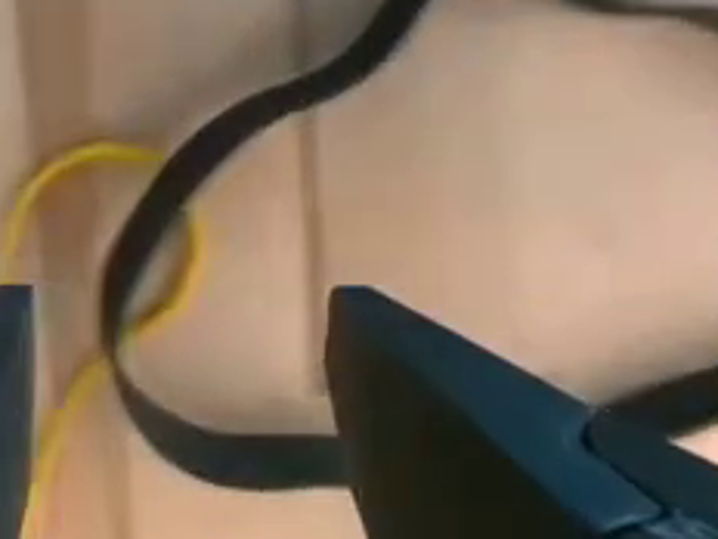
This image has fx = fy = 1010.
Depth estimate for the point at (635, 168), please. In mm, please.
184 millimetres.
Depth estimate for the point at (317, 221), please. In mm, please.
169 millimetres.
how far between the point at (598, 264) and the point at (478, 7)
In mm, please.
49 millimetres.
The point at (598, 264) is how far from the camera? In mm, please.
187 millimetres.
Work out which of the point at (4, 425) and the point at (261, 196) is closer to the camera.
The point at (4, 425).
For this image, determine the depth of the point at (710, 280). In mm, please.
194 millimetres.
